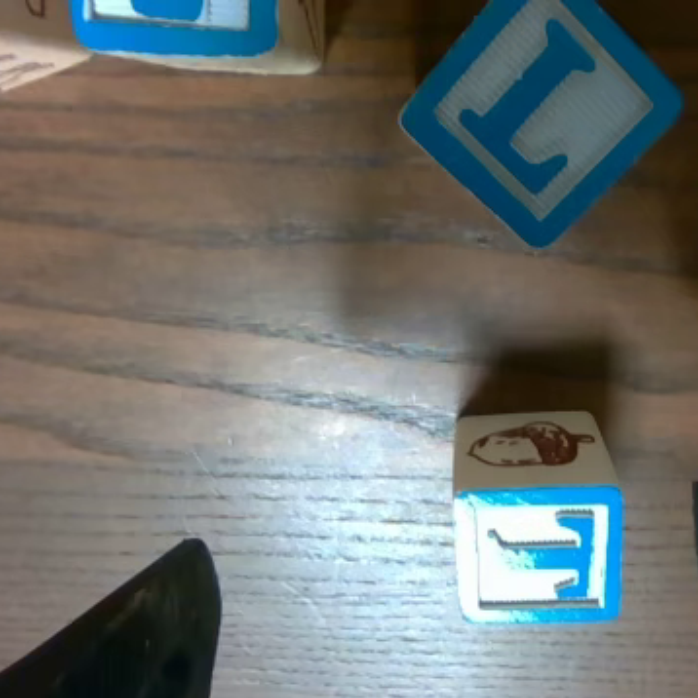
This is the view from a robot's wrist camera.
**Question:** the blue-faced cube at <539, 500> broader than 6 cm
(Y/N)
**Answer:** N

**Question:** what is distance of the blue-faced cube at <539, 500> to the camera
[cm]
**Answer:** 11.1 cm

